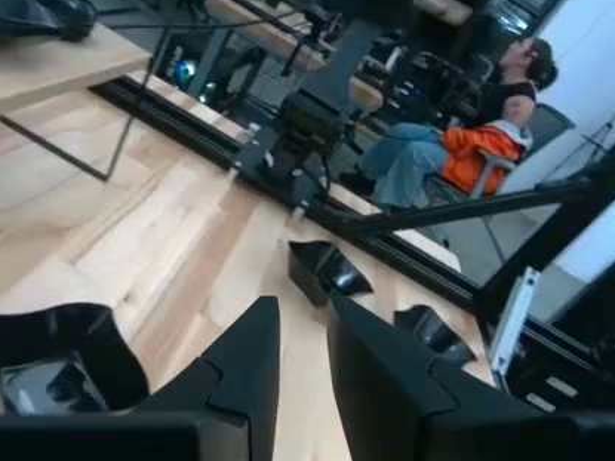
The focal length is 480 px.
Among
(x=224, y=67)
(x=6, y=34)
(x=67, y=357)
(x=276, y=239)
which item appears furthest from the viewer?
(x=224, y=67)

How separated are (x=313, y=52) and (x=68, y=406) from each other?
168.1 cm

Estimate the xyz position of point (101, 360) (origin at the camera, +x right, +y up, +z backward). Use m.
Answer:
(-0.141, -0.089, -0.313)

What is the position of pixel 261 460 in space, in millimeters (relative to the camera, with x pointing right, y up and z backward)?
(-7, -33, -69)

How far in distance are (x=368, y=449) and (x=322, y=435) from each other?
33.7cm

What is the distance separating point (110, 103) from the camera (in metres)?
0.652

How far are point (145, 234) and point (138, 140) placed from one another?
19.8cm

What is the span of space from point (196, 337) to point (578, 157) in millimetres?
4384

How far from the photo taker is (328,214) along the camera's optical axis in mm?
691

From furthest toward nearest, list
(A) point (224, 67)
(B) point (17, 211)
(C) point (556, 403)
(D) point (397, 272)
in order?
1. (A) point (224, 67)
2. (C) point (556, 403)
3. (D) point (397, 272)
4. (B) point (17, 211)

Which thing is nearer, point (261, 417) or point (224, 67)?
point (261, 417)

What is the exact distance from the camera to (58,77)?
311 mm

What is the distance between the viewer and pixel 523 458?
42mm

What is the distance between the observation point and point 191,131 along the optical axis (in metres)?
0.685

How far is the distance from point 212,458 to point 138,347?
353 mm

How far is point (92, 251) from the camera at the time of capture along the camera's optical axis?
411 mm

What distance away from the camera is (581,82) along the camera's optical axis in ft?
12.695

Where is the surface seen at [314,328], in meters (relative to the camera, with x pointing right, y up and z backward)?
(0.006, -0.101, -0.499)

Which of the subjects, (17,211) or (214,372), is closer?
(214,372)

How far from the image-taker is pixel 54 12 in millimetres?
343

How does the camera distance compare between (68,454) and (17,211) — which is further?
(17,211)

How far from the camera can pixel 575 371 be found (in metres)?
0.742

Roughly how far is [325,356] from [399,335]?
0.401 metres
